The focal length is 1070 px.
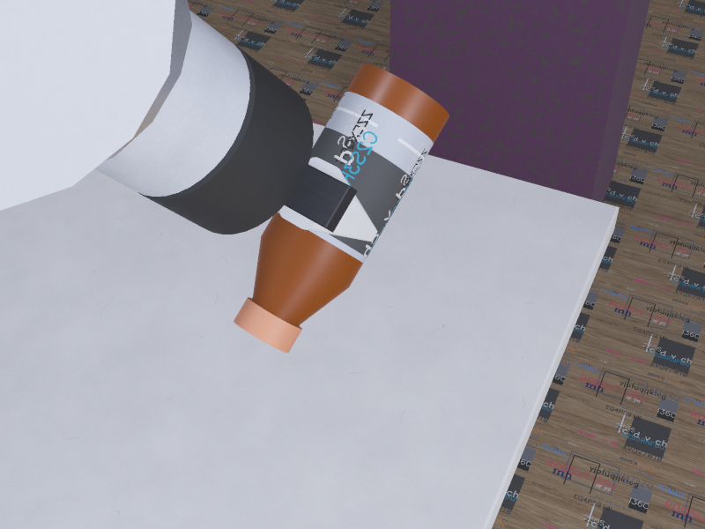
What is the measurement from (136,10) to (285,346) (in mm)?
222

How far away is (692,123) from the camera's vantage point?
2369 mm

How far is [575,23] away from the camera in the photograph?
5.805ft

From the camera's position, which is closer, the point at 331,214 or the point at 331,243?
the point at 331,214

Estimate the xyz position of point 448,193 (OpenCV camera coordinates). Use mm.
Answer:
(84, -62, 935)

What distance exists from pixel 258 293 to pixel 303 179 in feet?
0.276

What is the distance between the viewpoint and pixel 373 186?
0.483 m

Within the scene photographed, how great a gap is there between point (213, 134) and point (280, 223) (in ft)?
0.344

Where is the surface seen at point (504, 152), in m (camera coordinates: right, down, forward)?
(0.287, -0.211, 2.016)

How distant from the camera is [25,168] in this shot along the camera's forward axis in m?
0.324

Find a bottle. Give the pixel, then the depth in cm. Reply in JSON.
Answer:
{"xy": [374, 163], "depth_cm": 48.1}

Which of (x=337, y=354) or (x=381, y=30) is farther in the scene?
(x=381, y=30)

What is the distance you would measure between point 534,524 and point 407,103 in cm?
130.4

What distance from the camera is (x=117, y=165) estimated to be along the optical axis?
38.4cm

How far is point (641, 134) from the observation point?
2.345 metres

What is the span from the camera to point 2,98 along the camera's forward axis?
0.999 feet

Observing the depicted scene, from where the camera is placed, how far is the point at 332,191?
1.375 ft

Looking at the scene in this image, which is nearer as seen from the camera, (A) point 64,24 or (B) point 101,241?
(A) point 64,24
